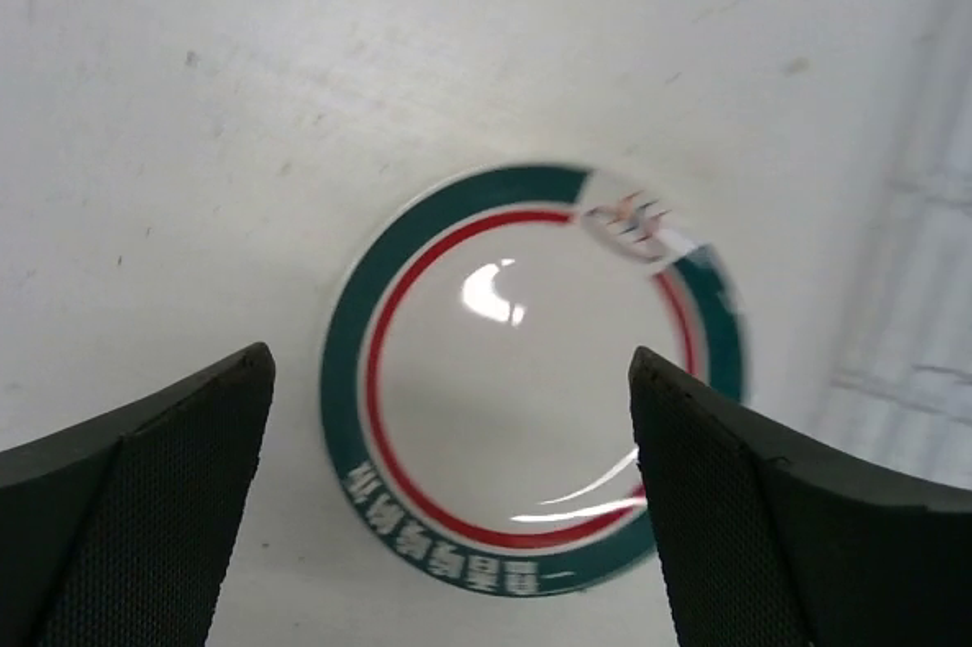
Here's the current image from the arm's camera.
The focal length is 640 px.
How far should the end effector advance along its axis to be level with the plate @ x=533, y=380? around 78 millimeters
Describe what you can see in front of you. A shiny white plate with a dark green rim and a red inner ring lies on a pale, slightly marked surface. Its rim carries white lettering and a small logo. Your two dark gripper fingers reach in from the lower left and lower right.
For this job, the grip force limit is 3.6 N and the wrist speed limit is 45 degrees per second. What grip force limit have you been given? 3.6 N
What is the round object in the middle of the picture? A plate
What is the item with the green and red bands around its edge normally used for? It is normally used for serving or holding food.
